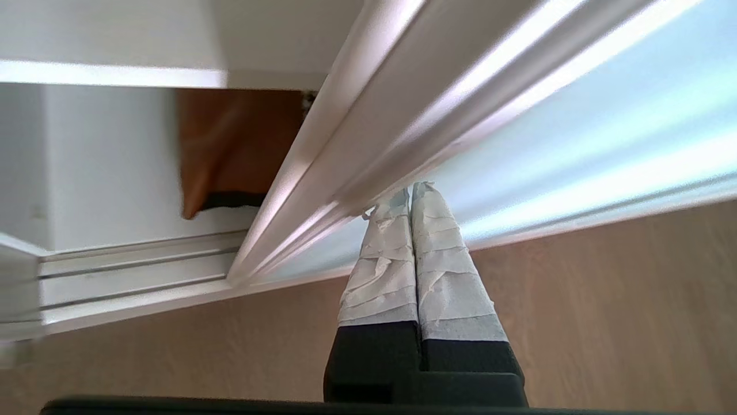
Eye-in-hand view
Q: Find the distance between the spot at (324, 307) and the spot at (593, 353). Report lengths in inches. A rough figure will do.
A: about 30 in
Q: How far is the spot at (562, 309) to the spot at (698, 359), in inches? A rough figure will do.
A: about 22 in
Q: Roughly how far is the spot at (631, 398) from the spot at (162, 284) in the actual scene, in inches? A rough figure will do.
A: about 46 in
